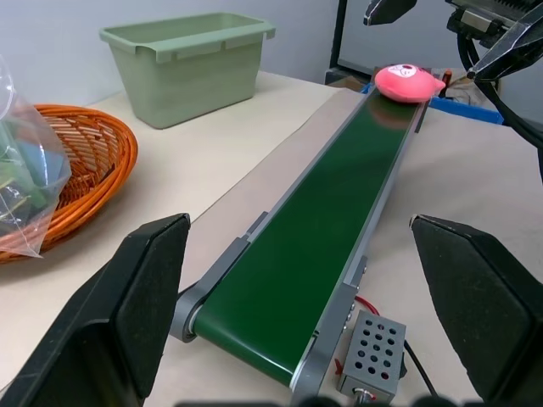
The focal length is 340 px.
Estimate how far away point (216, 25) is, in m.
0.675
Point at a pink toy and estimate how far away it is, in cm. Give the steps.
Location: (406, 81)
Edge pixels: (378, 72), (435, 95)
Apparent span = √((435 - 378)² + (95 - 72)²) = 61 px
Real span ≈ 9.8 cm
Depth = focal length × real span / apparent span = 340 × 9.8 / 61 = 54.6 cm
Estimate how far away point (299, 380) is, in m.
0.201
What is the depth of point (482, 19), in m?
0.190
